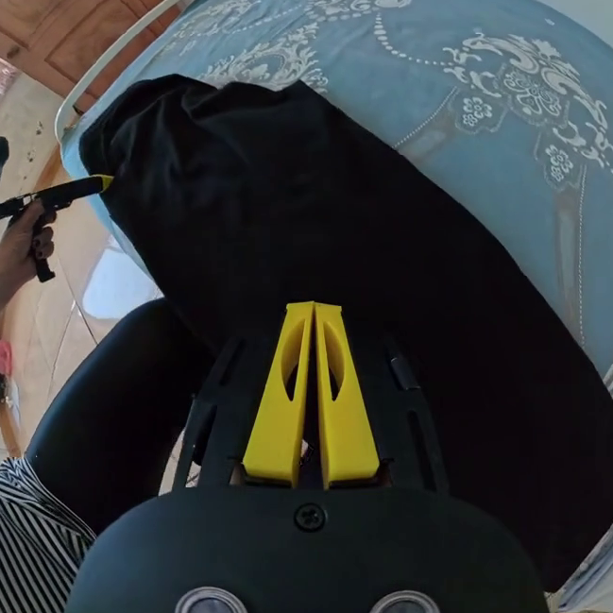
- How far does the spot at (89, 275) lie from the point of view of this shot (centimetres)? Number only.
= 111.8
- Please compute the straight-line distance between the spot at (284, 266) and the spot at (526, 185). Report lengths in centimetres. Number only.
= 23.8
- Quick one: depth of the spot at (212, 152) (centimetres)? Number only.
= 26.5
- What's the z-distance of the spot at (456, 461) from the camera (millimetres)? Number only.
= 155
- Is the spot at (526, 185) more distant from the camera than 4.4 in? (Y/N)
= Y.
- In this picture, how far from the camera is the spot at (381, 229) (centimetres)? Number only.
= 19.9
